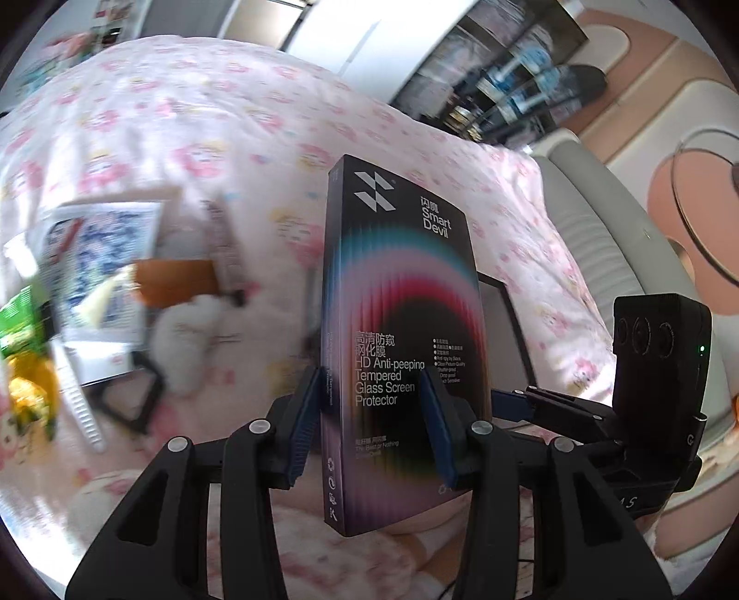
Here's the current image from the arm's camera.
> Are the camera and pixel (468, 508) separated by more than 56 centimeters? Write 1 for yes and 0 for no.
0
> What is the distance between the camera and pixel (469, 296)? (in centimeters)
15.6 centimeters
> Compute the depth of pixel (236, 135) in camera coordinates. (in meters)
0.395 meters
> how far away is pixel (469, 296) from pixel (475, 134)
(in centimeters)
213.0 centimeters
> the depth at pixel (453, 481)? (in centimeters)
6.3 centimeters
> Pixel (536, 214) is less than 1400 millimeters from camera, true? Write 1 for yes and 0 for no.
1
